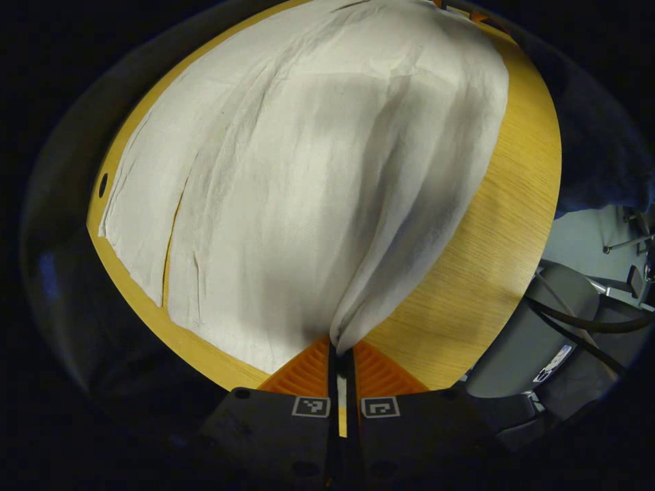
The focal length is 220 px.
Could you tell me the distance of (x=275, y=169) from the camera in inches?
5.58

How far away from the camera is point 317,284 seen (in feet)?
0.469

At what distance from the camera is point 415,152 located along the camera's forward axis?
0.383ft

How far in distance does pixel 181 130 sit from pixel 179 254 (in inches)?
5.74

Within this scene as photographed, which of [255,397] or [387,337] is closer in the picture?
[255,397]

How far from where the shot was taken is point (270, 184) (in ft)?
0.472

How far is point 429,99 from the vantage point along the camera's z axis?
10.9cm

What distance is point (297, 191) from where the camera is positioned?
14.0cm

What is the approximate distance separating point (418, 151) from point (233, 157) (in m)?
0.135

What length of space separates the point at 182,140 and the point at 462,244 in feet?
0.874

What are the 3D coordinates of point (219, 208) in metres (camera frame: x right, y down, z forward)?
(-0.085, -0.033, 0.155)

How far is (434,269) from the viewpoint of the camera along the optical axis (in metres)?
0.124

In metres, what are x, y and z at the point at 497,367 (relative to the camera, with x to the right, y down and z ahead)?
(0.466, 0.392, 0.377)

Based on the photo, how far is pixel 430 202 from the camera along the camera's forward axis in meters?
0.120

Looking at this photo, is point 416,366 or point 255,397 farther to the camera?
point 416,366

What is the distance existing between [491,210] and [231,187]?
0.186 metres

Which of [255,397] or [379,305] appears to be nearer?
[255,397]
